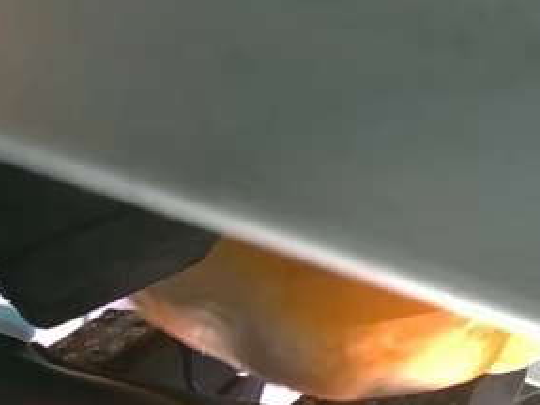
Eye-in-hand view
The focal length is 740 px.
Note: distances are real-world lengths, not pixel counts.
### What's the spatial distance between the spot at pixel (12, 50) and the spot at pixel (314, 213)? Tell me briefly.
Approximately 1.5 inches.

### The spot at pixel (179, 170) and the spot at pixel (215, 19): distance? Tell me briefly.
0.7 inches

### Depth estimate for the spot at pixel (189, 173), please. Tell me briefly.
Maybe 3.2 inches.

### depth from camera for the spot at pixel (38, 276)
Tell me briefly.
It's roughly 3.5 inches from the lens.

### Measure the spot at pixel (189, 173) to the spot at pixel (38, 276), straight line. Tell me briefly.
The distance is about 0.9 inches.

